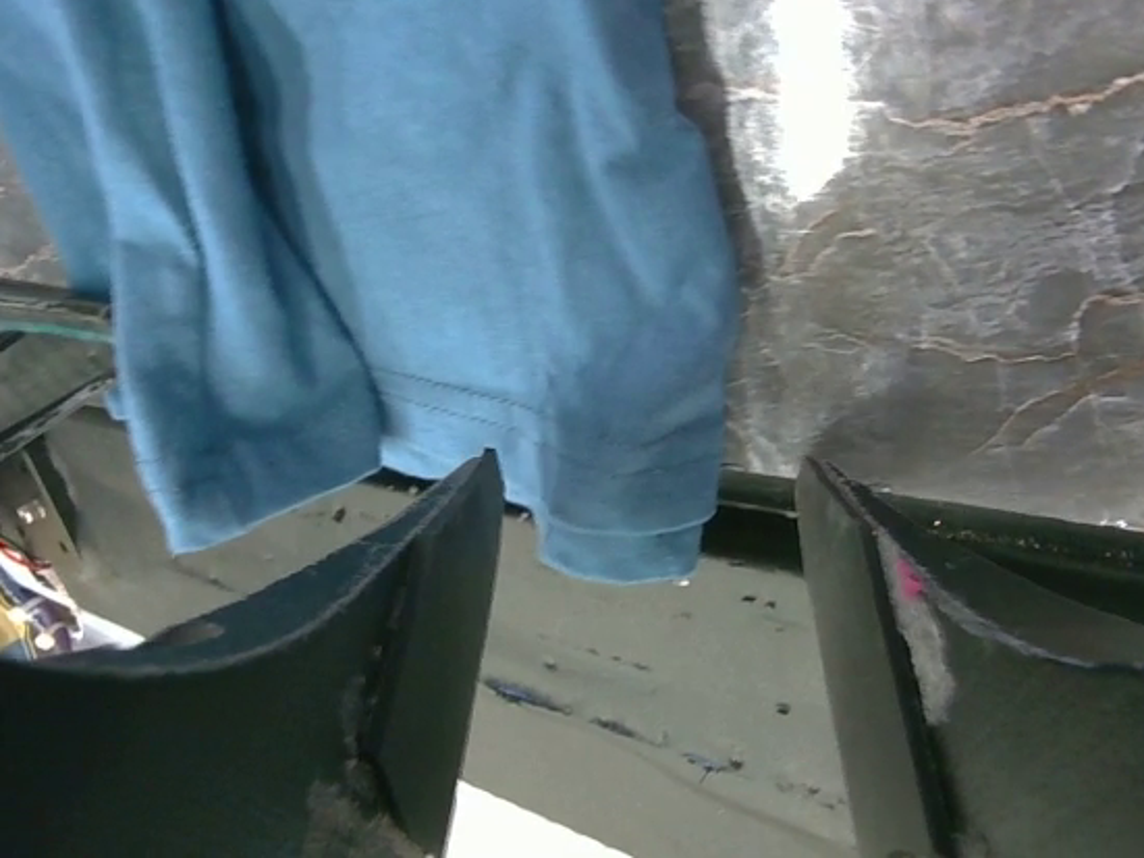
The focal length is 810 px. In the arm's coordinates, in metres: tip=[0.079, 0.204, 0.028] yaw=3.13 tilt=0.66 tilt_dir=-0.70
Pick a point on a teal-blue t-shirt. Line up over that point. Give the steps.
Teal-blue t-shirt: at (339, 115)
Where the gripper would land: (649, 474)
Offset right in the picture ~ -0.075 m
Offset up in the picture ~ 0.057 m
Picture right, in the arm's axes = (cos(yaw), sin(yaw)) = (cos(3.13), sin(3.13)) = (-1.000, 0.012)
Picture up, in the arm's axes = (-sin(yaw), cos(yaw)) = (-0.012, -1.000)
Move = offset right * picture right + offset up * picture up = -0.075 * (-1.000, 0.012) + 0.057 * (-0.012, -1.000) = (0.074, -0.058) m
Target = tip + move = (0.079, 0.204) + (0.074, -0.058) = (0.153, 0.146) m
Length of the move = sqrt(0.074**2 + (-0.058)**2) = 0.094 m
Lined up to begin with (within 0.02 m)? 0.094 >= 0.02, so no
